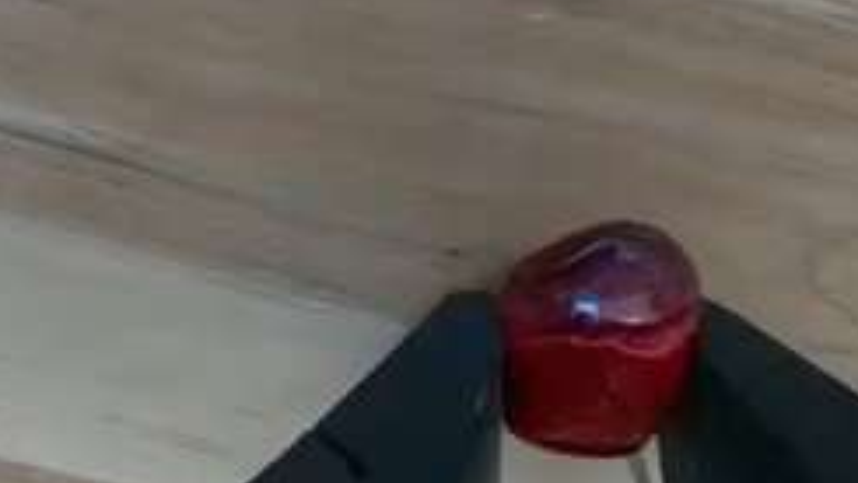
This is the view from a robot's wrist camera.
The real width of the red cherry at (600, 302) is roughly 1.6 centimetres.
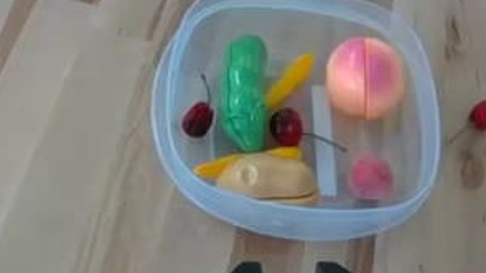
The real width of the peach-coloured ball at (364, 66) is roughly 4.9 centimetres.
